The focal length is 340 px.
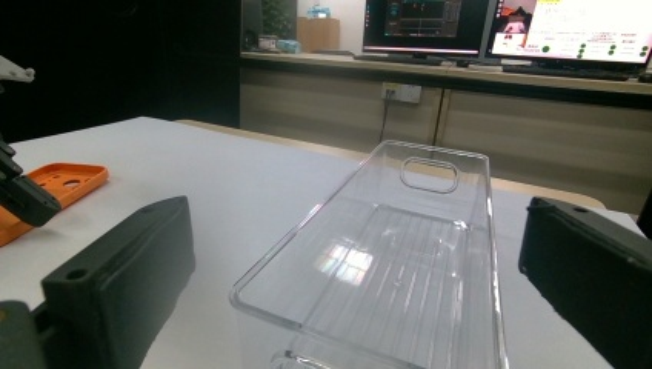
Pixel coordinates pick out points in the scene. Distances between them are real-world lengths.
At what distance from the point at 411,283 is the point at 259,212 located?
16.6 cm

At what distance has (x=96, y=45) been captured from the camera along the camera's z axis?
44.61 inches

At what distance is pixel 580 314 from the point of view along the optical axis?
72mm

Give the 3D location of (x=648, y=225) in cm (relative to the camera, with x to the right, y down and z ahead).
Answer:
(101.5, 13.1, 104.5)

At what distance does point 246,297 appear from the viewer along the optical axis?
0.137m

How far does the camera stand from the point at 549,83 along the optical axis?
1189 mm

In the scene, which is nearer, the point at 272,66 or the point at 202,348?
the point at 202,348

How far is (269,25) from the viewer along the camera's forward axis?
281.6cm

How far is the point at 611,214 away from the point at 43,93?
53.76 inches

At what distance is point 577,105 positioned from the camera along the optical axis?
1.244 meters

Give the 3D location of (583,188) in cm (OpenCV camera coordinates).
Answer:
(104.3, 1.8, 133.9)

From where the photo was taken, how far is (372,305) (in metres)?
0.226

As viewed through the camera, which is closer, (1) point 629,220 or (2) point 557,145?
(1) point 629,220

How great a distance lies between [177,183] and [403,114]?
4.163 ft

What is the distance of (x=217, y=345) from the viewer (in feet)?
0.638

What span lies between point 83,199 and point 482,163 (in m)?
0.400

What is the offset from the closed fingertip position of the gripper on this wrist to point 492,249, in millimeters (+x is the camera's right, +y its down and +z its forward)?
(73, 26, 50)

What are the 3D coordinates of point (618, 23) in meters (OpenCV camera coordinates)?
(1.163, -0.634, 1.318)

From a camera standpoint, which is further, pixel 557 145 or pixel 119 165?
pixel 557 145

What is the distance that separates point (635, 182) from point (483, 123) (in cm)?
58.8

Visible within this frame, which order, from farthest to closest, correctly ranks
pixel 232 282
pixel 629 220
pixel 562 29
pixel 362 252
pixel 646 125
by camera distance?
pixel 562 29 > pixel 646 125 > pixel 629 220 > pixel 362 252 > pixel 232 282

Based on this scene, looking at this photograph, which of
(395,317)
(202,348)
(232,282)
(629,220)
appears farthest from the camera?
(629,220)

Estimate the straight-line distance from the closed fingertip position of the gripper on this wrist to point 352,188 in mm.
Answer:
147

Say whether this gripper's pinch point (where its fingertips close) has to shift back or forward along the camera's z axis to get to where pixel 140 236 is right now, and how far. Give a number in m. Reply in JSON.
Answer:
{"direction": "back", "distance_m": 0.044}

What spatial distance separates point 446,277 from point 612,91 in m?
1.320

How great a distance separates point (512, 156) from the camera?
140.3cm

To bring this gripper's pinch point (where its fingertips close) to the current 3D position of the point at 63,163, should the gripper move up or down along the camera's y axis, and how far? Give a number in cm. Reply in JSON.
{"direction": "up", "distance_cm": 3.0}
